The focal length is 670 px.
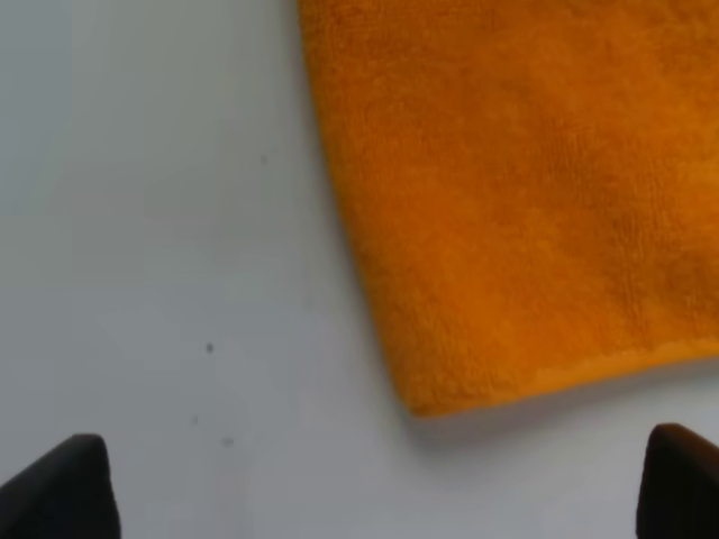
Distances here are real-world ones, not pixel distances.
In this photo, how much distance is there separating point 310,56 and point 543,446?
0.12 metres

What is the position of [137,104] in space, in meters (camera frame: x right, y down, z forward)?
(-0.058, -0.045, 0.180)

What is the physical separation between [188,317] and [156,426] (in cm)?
3.2

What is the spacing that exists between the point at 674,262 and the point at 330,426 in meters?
0.10

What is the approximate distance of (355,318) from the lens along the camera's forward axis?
18.8cm

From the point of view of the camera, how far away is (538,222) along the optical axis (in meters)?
0.18

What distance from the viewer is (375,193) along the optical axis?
17.6 cm

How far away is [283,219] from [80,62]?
0.07 metres

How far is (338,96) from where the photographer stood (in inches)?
6.90

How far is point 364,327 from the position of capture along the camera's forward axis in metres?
0.19

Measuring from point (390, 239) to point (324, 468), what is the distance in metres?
0.07

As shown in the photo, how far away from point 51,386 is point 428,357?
0.339 ft

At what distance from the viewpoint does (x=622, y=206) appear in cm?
18.1

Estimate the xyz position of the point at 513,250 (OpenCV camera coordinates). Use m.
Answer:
(0.042, -0.006, 0.182)

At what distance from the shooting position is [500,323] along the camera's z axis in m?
0.18

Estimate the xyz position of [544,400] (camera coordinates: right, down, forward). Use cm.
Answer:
(5.3, 3.6, 19.3)

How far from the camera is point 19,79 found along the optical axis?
178 millimetres

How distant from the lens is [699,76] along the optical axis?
0.586 feet
